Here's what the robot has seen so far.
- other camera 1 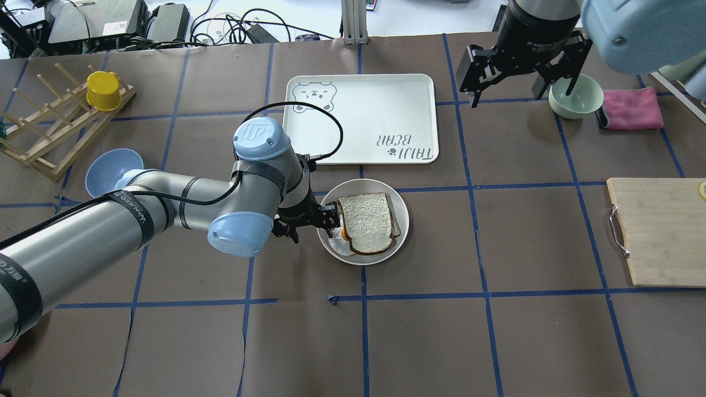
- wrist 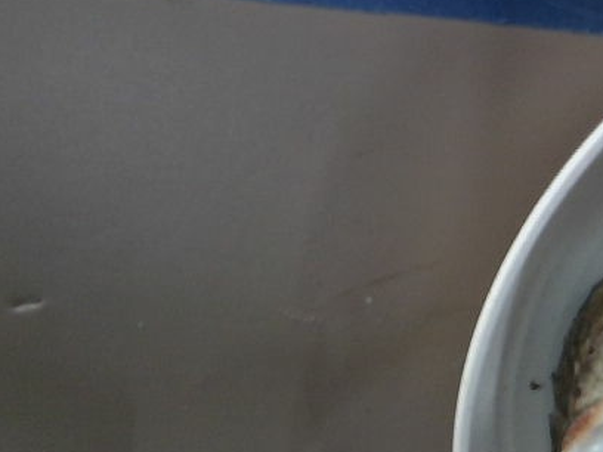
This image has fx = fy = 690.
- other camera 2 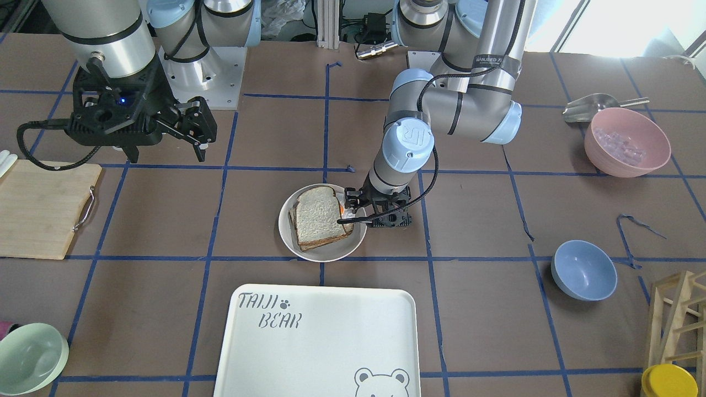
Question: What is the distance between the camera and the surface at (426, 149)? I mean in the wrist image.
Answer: approximately 149 mm

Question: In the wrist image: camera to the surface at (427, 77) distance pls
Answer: approximately 146 mm

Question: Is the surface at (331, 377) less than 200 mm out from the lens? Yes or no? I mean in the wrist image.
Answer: yes

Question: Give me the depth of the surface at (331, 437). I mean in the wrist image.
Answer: approximately 164 mm

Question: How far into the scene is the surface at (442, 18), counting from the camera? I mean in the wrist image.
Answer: approximately 144 mm

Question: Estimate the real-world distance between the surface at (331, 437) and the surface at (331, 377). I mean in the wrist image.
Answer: approximately 16 mm

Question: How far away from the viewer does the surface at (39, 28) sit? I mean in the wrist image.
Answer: approximately 143 mm

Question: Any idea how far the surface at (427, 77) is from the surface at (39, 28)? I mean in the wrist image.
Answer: approximately 79 mm

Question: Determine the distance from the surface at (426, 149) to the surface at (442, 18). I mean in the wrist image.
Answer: approximately 27 mm

